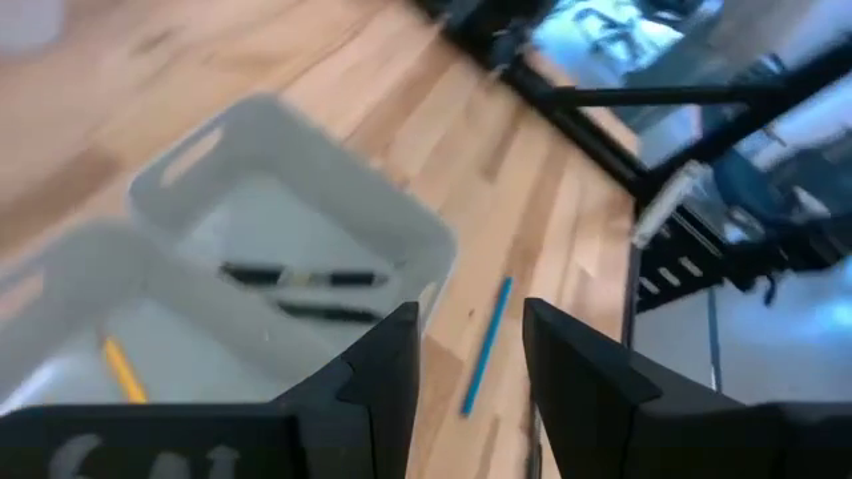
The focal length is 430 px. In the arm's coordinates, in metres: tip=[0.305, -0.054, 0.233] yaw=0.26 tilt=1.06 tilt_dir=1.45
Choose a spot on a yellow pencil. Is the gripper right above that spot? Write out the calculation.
Yellow pencil: pixel (116, 359)
Going straight down, the gripper lands at: (244, 447)
Error right in the picture ≈ -0.086 m
Error up in the picture ≈ 0.040 m
Picture right, in the arm's axes = (cos(yaw), sin(yaw)) = (cos(0.26), sin(0.26)) = (0.966, 0.257)
Picture up, in the arm's axes = (-sin(yaw), cos(yaw)) = (-0.257, 0.966)
Move = error right × picture right + error up × picture up = -0.086 × (0.966, 0.257) + 0.040 × (-0.257, 0.966) = (-0.093, 0.017) m
New position = tip + move = (0.305, -0.054) + (-0.093, 0.017) = (0.212, -0.037) m
Distance to move = √((-0.093)² + 0.017²) = 0.095 m
Lined up (within 0.02 m)? 0.095 ≥ 0.02, so no
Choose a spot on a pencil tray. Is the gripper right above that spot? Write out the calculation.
Pencil tray: pixel (256, 194)
Going straight down, the gripper lands at: (244, 447)
Error right in the picture ≈ -0.035 m, ignoring height (the point only appears right of the landing spot because of the viewpoint)
Error up in the picture ≈ 0.189 m
Picture right, in the arm's axes = (cos(yaw), sin(yaw)) = (cos(0.26), sin(0.26)) = (0.966, 0.257)
Picture up, in the arm's axes = (-sin(yaw), cos(yaw)) = (-0.257, 0.966)
Move = error right × picture right + error up × picture up = -0.035 × (0.966, 0.257) + 0.189 × (-0.257, 0.966) = (-0.082, 0.174) m
New position = tip + move = (0.305, -0.054) + (-0.082, 0.174) = (0.223, 0.120) m
Distance to move = √((-0.082)² + 0.174²) = 0.192 m
Lined up (within 0.02 m)? 0.192 ≥ 0.02, so no
